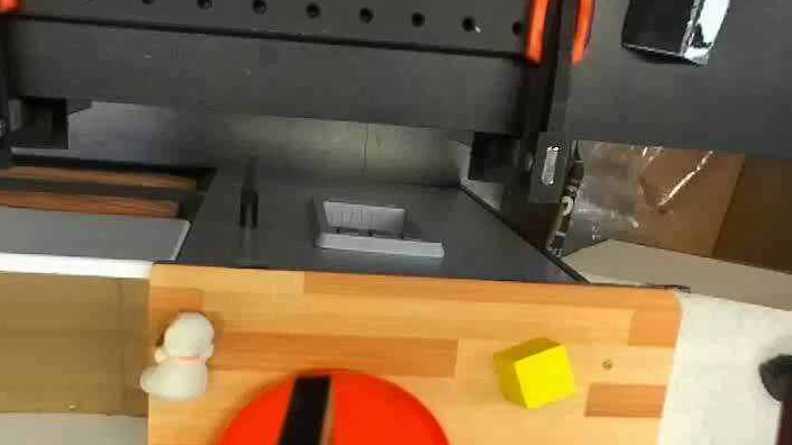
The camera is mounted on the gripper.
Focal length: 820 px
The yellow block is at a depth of fifty-eight centimetres.
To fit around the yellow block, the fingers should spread five centimetres.
